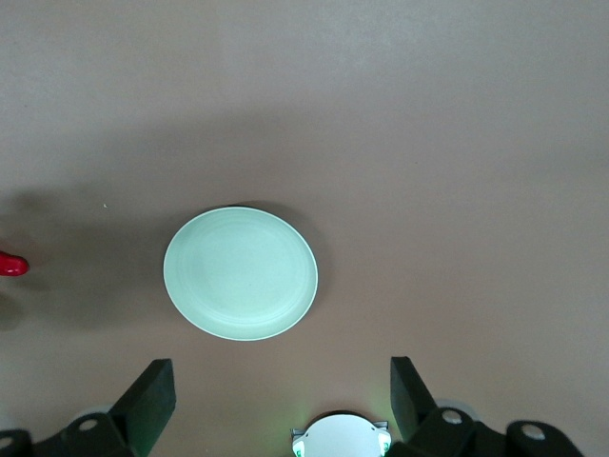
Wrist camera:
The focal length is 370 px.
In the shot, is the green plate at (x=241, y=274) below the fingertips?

No.

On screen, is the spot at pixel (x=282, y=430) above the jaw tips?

No.

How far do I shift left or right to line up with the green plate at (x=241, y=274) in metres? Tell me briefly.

Something like 0.084 m to the left.

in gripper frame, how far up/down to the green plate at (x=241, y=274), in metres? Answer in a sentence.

The gripper should go 0.053 m down.

